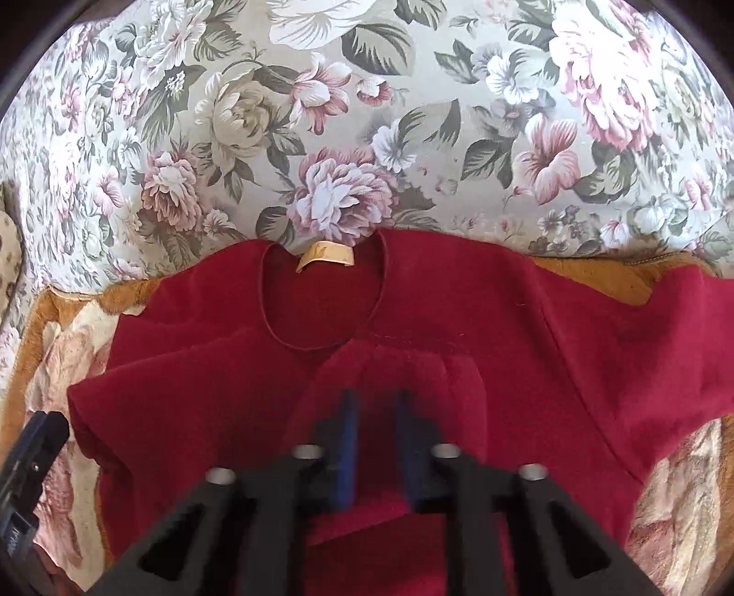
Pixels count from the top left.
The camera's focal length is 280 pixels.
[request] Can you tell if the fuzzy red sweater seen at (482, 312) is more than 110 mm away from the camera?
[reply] Yep
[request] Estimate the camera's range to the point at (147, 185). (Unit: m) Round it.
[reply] 0.17 m
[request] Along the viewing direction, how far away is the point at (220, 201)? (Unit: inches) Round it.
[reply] 7 in
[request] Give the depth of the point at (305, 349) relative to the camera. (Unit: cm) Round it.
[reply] 17 cm
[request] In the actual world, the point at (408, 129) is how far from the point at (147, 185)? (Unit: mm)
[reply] 229 mm
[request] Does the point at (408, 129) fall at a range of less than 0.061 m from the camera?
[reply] Nope
